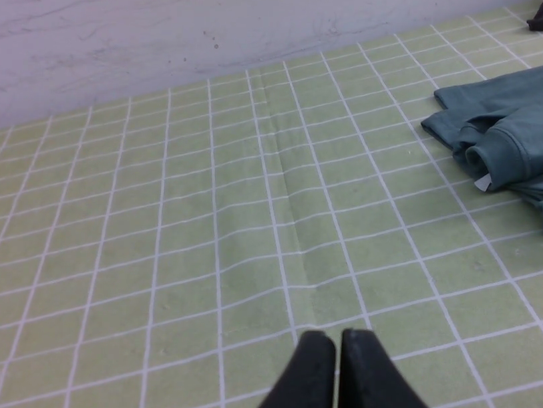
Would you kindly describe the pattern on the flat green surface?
It has a grid of pale lines forming rectangles.
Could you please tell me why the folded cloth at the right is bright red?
It isn't red; it's a dark bluish green.
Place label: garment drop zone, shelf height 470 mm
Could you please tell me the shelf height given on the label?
470 mm
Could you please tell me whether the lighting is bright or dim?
Fairly dim and soft.
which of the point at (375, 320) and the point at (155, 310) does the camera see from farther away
Given the point at (375, 320) and the point at (155, 310), the farther one from the lens is the point at (155, 310).
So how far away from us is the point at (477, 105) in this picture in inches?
The camera is separated from the point at (477, 105) by 22 in.
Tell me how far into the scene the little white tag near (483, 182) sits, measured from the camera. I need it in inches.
The z-distance from the camera to the little white tag near (483, 182) is 17 in.
